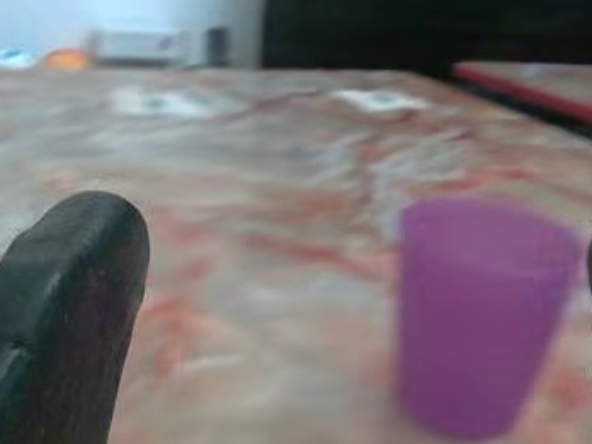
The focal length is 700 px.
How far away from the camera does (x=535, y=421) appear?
11.45 inches

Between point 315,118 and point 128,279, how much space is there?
674 mm

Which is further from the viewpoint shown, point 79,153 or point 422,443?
point 79,153

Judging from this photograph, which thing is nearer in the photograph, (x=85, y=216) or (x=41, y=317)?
(x=41, y=317)

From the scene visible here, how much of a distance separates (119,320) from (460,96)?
0.901m

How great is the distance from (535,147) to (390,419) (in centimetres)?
50.9

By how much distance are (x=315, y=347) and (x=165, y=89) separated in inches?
22.24

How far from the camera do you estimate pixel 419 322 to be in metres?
0.262

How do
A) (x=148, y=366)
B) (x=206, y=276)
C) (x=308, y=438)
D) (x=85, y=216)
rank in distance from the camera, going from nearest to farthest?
(x=85, y=216), (x=308, y=438), (x=148, y=366), (x=206, y=276)

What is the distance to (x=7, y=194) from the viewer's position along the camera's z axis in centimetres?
48.3

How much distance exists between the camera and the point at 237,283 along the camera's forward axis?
0.385 meters

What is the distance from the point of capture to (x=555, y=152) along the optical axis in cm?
70.5

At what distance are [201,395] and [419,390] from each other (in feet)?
0.296

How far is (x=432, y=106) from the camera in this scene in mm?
865

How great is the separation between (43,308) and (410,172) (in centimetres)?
54.5

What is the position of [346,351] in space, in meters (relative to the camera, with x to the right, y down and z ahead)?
(0.024, 0.061, 0.331)

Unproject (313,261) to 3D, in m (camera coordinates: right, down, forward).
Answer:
(0.010, 0.023, 0.420)

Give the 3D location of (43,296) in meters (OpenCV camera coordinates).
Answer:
(-0.027, 0.008, 0.073)

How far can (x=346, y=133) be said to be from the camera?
0.704 m

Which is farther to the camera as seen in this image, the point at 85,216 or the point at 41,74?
the point at 41,74

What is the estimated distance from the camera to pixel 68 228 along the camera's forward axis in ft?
0.288

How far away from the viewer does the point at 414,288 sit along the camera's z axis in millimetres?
259

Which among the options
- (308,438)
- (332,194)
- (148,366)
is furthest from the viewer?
(332,194)
